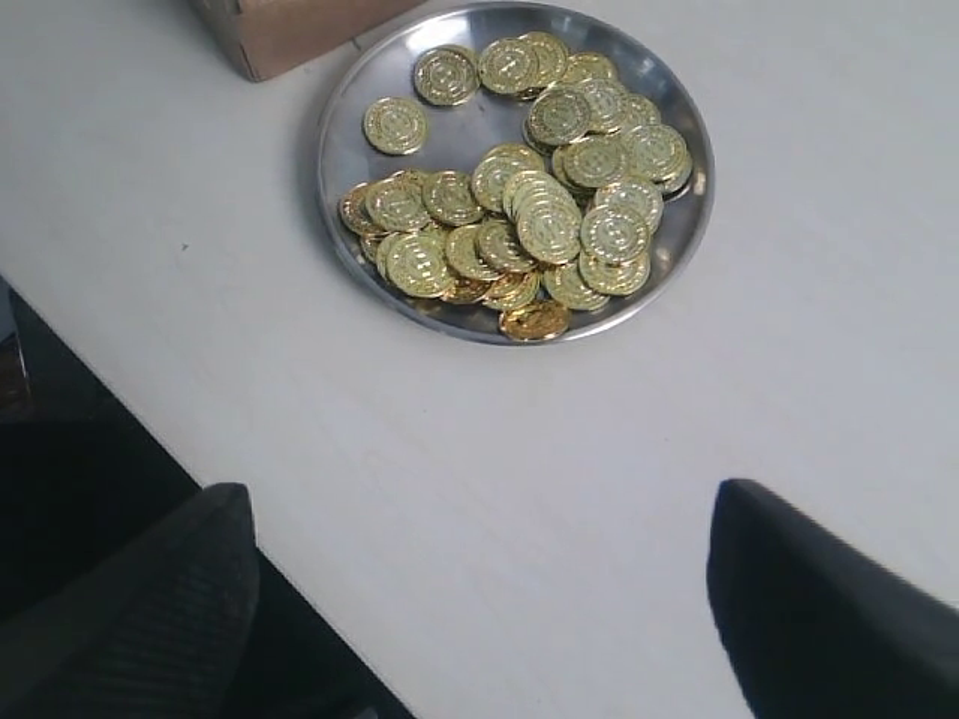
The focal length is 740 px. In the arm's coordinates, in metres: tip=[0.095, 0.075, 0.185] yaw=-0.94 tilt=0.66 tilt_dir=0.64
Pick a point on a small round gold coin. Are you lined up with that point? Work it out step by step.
Small round gold coin: pixel (541, 321)
Spot straight below the gripper: (474, 552)
Error right in the picture ≈ 0.031 m
Error up in the picture ≈ 0.107 m
Picture right, in the arm's axes = (cos(yaw), sin(yaw)) = (cos(-0.94), sin(-0.94)) = (0.590, -0.808)
Picture up, in the arm's axes = (-sin(yaw), cos(yaw)) = (0.808, 0.590)
Move = error right × picture right + error up × picture up = 0.031 × (0.590, -0.808) + 0.107 × (0.808, 0.590) = (0.105, 0.038) m
Goal = tip + move = (0.095, 0.075) + (0.105, 0.038) = (0.200, 0.113) m
Distance to move = √(0.105² + 0.038²) = 0.112 m
Lined up (within 0.02 m)? 0.112 ≥ 0.02, so no
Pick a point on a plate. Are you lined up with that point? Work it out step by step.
Plate: pixel (465, 131)
Spot straight below the gripper: (474, 552)
Error right in the picture ≈ -0.008 m
Error up in the picture ≈ 0.224 m
Picture right, in the arm's axes = (cos(yaw), sin(yaw)) = (cos(-0.94), sin(-0.94)) = (0.590, -0.808)
Picture up, in the arm's axes = (-sin(yaw), cos(yaw)) = (0.808, 0.590)
Move = error right × picture right + error up × picture up = -0.008 × (0.590, -0.808) + 0.224 × (0.808, 0.590) = (0.176, 0.139) m
Goal = tip + move = (0.095, 0.075) + (0.176, 0.139) = (0.271, 0.214) m
Distance to move = √(0.176² + 0.139²) = 0.224 m
Lined up (within 0.02 m)? 0.224 ≥ 0.02, so no
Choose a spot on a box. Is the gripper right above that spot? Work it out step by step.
Box: pixel (267, 36)
Spot straight below the gripper: (474, 552)
Error right in the picture ≈ -0.112 m
Error up in the picture ≈ 0.259 m
Picture right, in the arm's axes = (cos(yaw), sin(yaw)) = (cos(-0.94), sin(-0.94)) = (0.590, -0.808)
Picture up, in the arm's axes = (-sin(yaw), cos(yaw)) = (0.808, 0.590)
Move = error right × picture right + error up × picture up = -0.112 × (0.590, -0.808) + 0.259 × (0.808, 0.590) = (0.143, 0.243) m
Goal = tip + move = (0.095, 0.075) + (0.143, 0.243) = (0.238, 0.318) m
Distance to move = √(0.143² + 0.243²) = 0.282 m
Lined up (within 0.02 m)? 0.282 ≥ 0.02, so no
